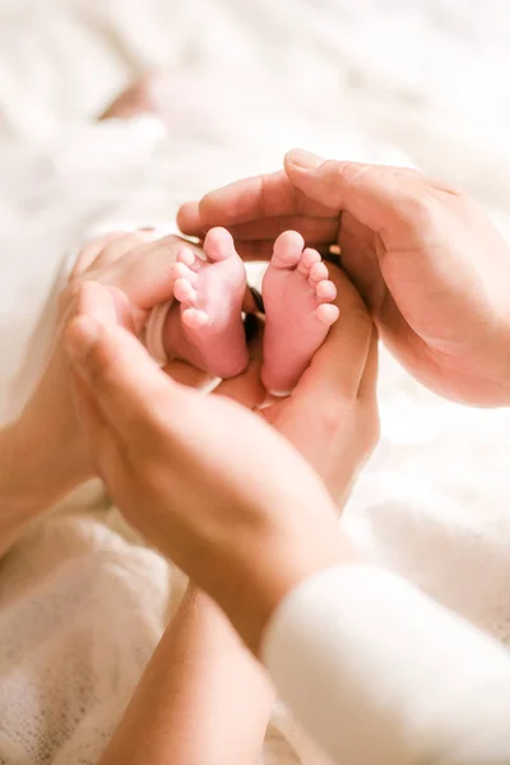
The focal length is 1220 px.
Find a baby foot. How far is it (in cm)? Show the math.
Location: (295, 311)
Edge pixels: (284, 394), (302, 239)
Apparent size = √((302 − 284)² + (394 − 239)²) = 156 px
True size ≈ 7.3 cm
Depth = focal length × true size / apparent size = 1220 × 7.3 / 156 = 57.1 cm
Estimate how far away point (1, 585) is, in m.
0.631
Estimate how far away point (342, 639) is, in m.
0.384
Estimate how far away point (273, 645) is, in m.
0.392
